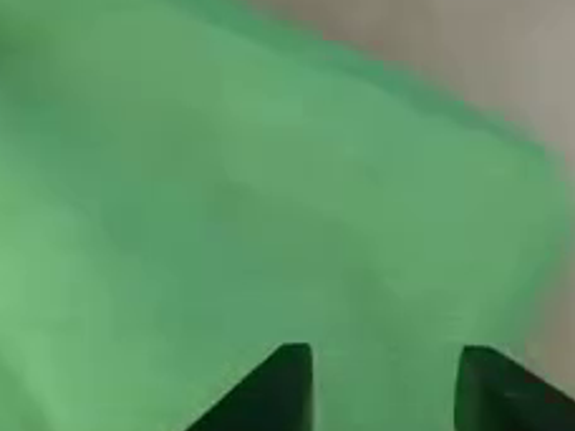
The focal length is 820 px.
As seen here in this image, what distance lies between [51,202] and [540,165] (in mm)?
104

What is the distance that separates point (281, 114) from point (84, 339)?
0.209 feet

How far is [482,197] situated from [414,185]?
0.044 ft

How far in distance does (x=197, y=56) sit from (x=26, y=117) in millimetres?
42

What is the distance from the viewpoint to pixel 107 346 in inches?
6.86

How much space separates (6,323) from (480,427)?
127 mm

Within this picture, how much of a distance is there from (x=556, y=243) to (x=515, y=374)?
0.068m

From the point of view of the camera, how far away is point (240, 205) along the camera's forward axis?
6.70 inches

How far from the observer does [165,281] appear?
17.2cm

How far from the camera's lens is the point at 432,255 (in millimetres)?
158

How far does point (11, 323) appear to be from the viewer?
18.2 cm

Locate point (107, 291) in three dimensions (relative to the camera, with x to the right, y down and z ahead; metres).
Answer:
(-0.038, 0.016, 0.176)

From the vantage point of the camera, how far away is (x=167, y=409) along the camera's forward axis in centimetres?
16.9

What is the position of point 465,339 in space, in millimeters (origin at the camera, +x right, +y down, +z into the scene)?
(34, 24, 154)

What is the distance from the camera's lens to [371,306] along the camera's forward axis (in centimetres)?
16.0

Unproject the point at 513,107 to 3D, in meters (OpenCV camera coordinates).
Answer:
(0.044, -0.021, 0.158)

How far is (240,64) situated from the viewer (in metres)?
0.173

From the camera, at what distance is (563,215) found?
0.501 ft
